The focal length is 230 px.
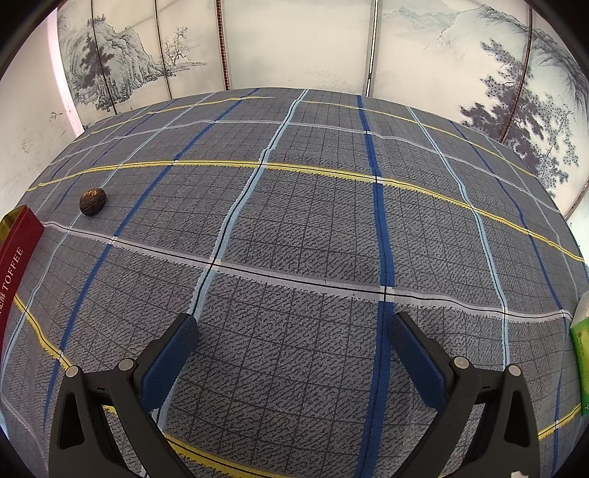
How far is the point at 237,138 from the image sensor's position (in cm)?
23.5

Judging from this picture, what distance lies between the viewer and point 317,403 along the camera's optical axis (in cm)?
8.8

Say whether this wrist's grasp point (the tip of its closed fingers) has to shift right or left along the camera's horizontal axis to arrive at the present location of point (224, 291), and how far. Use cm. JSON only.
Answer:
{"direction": "left", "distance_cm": 4.0}

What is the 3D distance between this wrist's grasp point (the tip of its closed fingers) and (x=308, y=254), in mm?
36

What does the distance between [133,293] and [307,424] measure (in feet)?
0.423

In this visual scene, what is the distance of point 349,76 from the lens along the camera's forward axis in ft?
1.824

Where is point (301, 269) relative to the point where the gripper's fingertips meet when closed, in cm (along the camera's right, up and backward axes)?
(0.4, 2.5, -0.3)

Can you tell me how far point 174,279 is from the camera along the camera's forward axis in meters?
0.128

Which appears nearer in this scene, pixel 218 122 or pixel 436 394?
pixel 436 394

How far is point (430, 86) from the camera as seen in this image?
0.465 meters

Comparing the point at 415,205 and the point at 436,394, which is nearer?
the point at 436,394

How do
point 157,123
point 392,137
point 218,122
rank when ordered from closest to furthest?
1. point 392,137
2. point 218,122
3. point 157,123

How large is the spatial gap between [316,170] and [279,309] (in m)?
0.128

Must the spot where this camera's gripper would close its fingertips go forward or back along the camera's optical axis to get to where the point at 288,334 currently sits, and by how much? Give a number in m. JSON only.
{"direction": "back", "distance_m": 0.020}

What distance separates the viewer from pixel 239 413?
0.085 metres

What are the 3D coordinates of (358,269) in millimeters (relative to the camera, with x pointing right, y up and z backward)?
(39, -12, -132)

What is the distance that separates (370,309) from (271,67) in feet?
2.613

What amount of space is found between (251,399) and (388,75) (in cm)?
81.0

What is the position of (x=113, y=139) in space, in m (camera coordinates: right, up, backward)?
(-0.352, 0.217, -0.298)

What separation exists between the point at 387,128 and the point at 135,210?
0.320 metres

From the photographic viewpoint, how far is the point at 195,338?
0.335 feet

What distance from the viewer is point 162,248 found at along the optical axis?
142 millimetres

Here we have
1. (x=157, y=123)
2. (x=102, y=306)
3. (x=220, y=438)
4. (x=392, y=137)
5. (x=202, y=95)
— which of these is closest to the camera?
(x=220, y=438)

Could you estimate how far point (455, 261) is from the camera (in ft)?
0.440

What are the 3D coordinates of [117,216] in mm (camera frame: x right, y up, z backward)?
(-165, 32, -165)

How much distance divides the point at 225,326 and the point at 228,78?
0.854m

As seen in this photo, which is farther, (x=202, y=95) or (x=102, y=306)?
(x=202, y=95)
